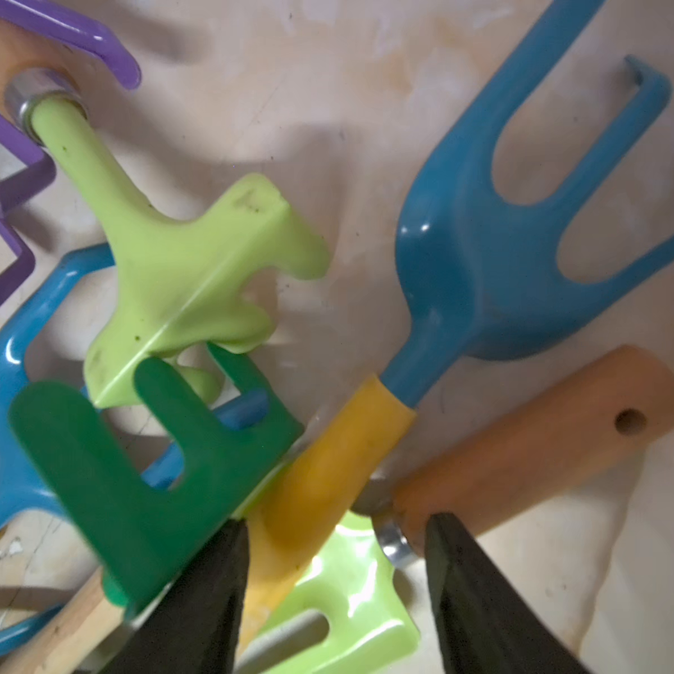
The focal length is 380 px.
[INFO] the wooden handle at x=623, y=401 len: 80 mm
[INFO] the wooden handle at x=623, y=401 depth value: 96 mm
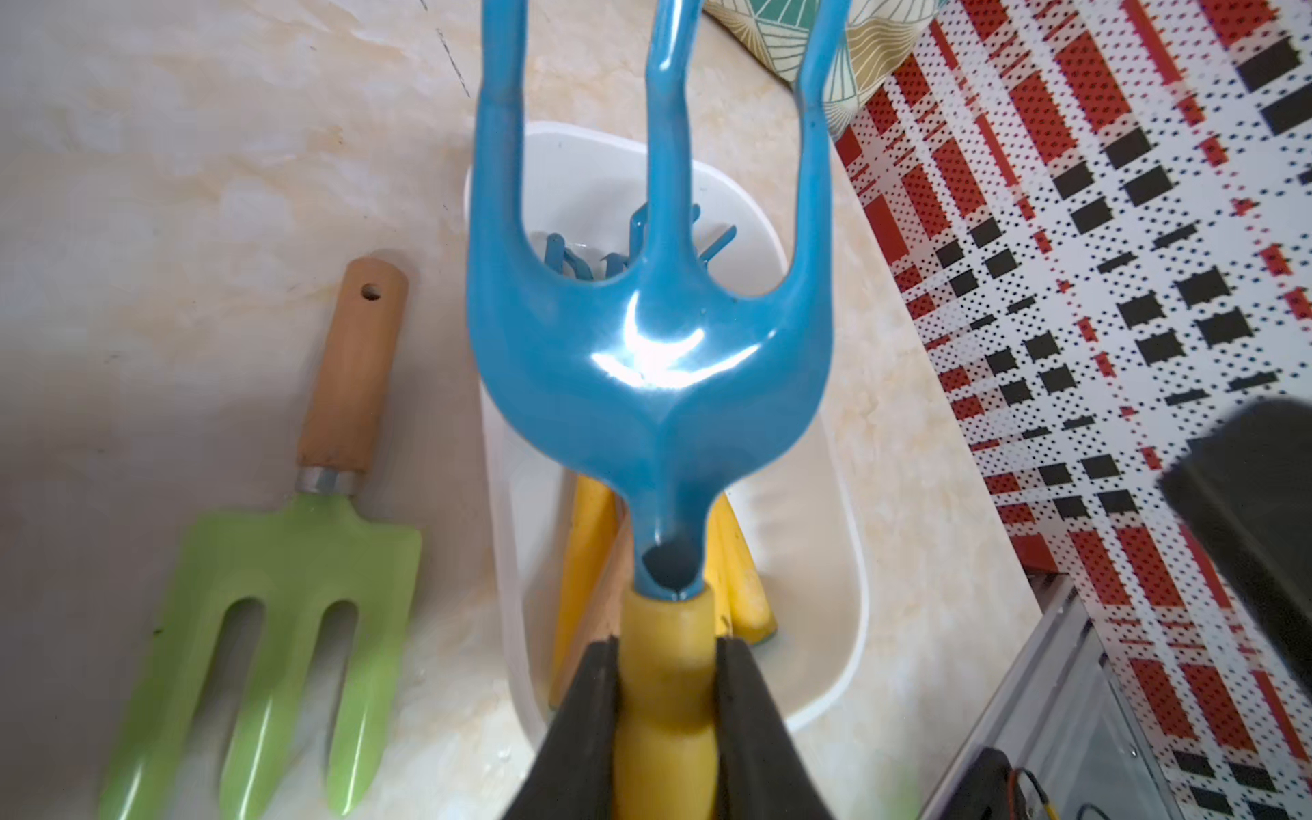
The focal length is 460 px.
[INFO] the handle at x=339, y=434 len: 80 mm
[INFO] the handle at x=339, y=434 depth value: 168 mm
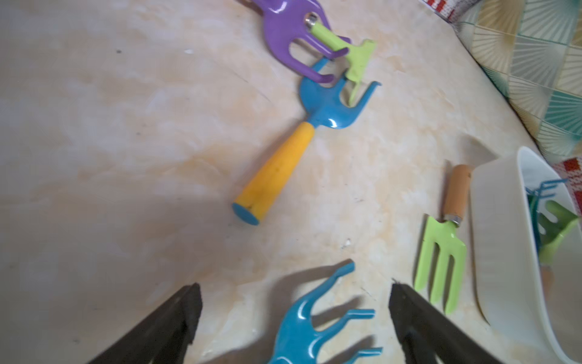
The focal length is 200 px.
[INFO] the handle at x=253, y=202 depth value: 150 mm
